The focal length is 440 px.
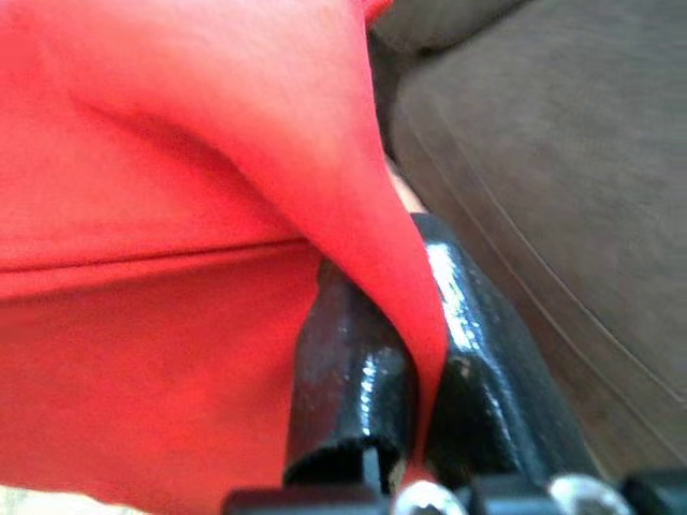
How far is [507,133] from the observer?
1.199 ft

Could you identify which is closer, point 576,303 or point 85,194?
point 85,194

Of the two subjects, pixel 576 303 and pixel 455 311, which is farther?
pixel 576 303

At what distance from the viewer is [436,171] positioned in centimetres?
42.5

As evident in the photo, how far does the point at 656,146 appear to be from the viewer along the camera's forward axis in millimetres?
314

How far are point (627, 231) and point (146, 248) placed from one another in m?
0.335

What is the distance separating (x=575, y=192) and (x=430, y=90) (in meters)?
0.168

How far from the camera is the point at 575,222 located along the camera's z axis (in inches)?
12.98

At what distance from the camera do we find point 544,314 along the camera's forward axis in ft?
1.184

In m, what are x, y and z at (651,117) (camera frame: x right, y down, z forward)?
(0.237, -0.102, 0.324)

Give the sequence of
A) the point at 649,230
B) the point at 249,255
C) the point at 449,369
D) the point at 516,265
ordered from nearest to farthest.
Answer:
the point at 449,369 < the point at 249,255 < the point at 649,230 < the point at 516,265

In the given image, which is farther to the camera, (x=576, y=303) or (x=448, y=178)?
(x=448, y=178)

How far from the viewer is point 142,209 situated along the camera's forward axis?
8.1cm

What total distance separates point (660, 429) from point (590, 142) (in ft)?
0.712

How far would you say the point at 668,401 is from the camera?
29.3 centimetres

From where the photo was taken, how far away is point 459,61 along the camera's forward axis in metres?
0.402

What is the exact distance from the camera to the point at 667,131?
316mm

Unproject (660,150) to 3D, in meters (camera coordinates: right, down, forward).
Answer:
(0.236, -0.074, 0.312)

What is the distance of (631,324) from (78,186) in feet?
1.141

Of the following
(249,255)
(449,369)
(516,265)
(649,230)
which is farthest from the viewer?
(516,265)

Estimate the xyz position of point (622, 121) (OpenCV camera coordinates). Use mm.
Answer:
(219, -101, 330)

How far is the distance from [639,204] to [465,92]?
17.4 cm

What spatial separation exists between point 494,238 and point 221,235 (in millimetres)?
347
